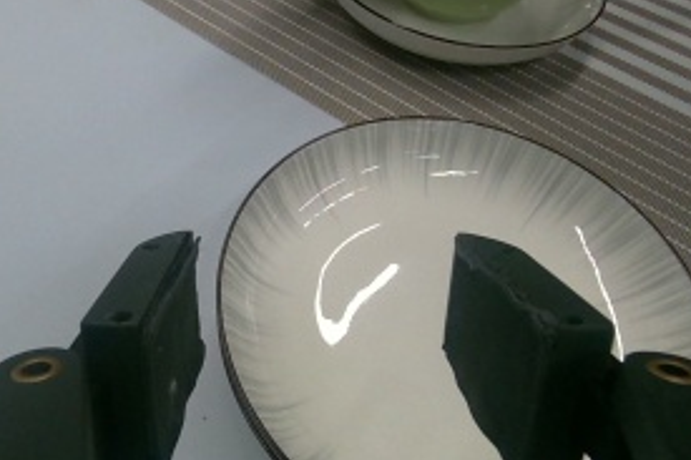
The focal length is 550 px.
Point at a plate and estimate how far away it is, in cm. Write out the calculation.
Location: (526, 31)
Edges: (360, 23), (591, 23)
Span in the image = 591 - 360 = 231 px
Real span ≈ 13.4 cm
Depth = focal length · real span / span in the image = 550 · 13.4 / 231 = 31.9 cm
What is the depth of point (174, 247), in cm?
10.0
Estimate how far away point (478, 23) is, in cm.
33.7
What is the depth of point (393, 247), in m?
0.240
